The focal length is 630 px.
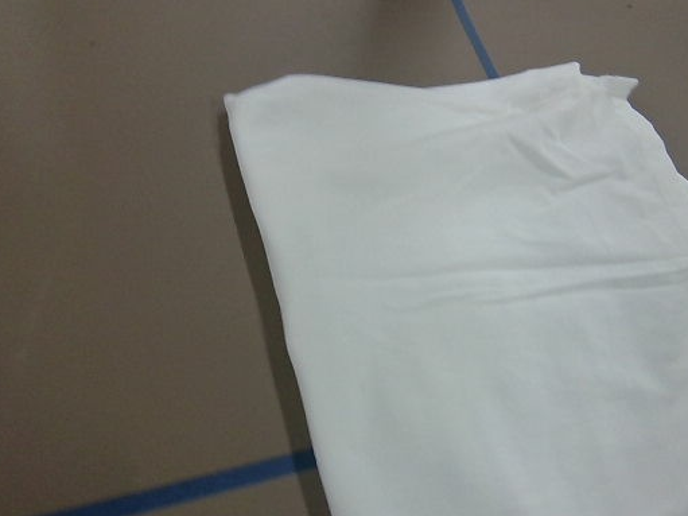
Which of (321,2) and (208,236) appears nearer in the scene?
(208,236)

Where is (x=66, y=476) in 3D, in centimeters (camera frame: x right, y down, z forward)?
(-12.4, 9.7, 27.8)

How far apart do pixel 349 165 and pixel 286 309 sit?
0.361 feet

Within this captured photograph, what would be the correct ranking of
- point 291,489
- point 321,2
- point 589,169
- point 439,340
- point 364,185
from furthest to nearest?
point 321,2
point 589,169
point 364,185
point 439,340
point 291,489

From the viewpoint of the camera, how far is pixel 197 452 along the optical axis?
293 millimetres

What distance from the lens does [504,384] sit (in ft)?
1.099

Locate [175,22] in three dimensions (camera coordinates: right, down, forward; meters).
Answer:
(-0.115, -0.162, 0.440)

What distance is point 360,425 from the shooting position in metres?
0.310

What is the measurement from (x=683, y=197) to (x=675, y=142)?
0.178ft

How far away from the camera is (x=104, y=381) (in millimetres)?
303

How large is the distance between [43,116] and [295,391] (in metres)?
0.223

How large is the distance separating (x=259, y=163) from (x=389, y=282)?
0.108 m

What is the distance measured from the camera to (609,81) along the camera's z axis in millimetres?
497

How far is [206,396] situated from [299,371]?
4.8 centimetres

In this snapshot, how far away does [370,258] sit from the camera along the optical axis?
36.5cm

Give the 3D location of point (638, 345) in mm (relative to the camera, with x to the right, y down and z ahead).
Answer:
(176, 52, 368)

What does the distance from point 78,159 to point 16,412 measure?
15.0cm

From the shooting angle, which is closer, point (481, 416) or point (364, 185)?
point (481, 416)

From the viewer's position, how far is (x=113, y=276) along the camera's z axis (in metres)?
0.332

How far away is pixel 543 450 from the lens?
12.60 inches

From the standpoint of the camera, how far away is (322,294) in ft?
1.137

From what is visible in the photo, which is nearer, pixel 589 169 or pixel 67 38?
pixel 67 38

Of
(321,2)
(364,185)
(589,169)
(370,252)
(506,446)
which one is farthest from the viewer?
(321,2)
